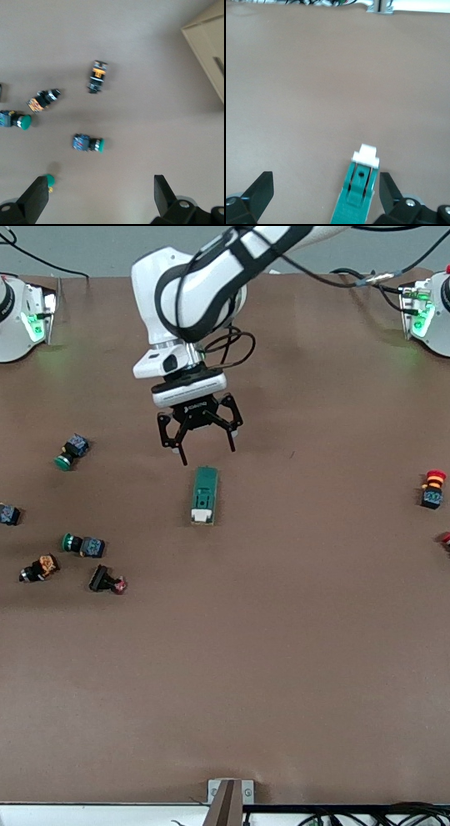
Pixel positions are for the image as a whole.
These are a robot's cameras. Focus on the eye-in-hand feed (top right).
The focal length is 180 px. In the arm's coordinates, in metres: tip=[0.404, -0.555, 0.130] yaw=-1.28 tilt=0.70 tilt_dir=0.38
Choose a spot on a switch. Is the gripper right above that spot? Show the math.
Switch: pixel (357, 194)
Going straight down, the gripper lands at: (336, 201)
Offset right in the image ≈ 0.030 m
Offset up in the image ≈ 0.008 m
Image right, in the arm's axes = (cos(yaw), sin(yaw)) = (cos(-1.28), sin(-1.28)) = (0.287, -0.958)
Image up, in the arm's axes = (-sin(yaw), cos(yaw)) = (0.958, 0.287)
Move = offset right * image right + offset up * image up = 0.030 * (0.287, -0.958) + 0.008 * (0.958, 0.287) = (0.016, -0.026) m
New position = tip + move = (0.404, -0.555) + (0.016, -0.026) = (0.420, -0.581) m
Length of the move = sqrt(0.016^2 + (-0.026)^2) = 0.031 m
Lined up (within 0.02 m)? 0.031 >= 0.02, so no
